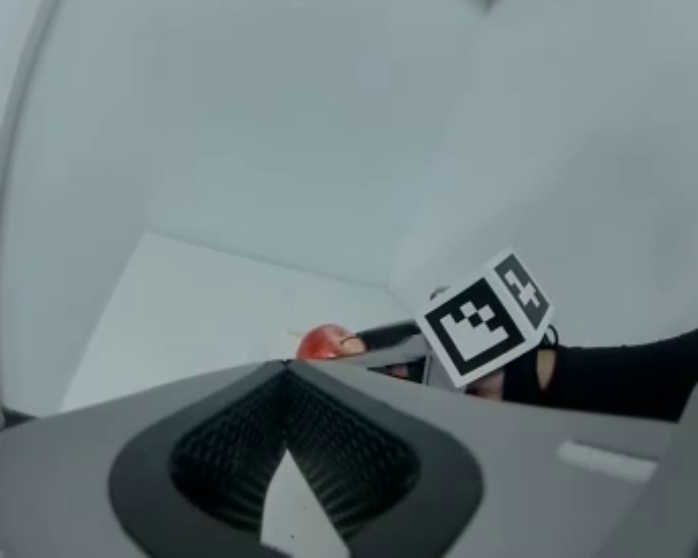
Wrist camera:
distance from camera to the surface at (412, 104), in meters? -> approximately 0.668 m
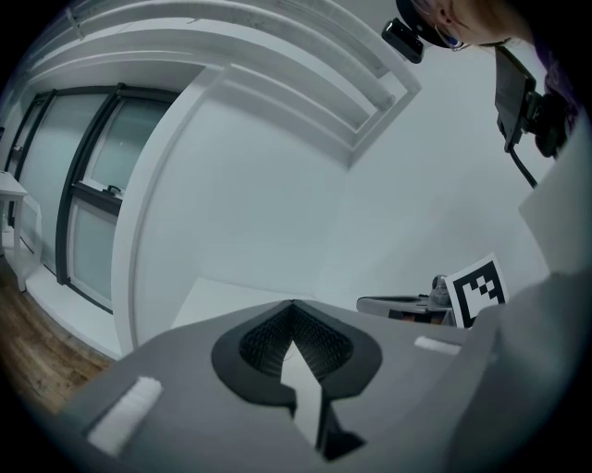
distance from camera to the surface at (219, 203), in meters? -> approximately 0.570 m
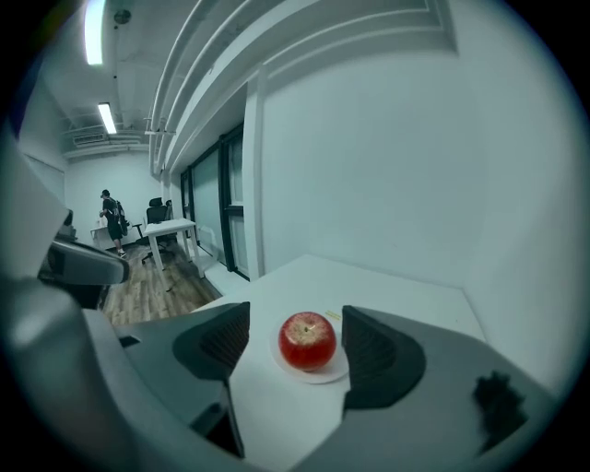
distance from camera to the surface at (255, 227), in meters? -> approximately 0.775 m
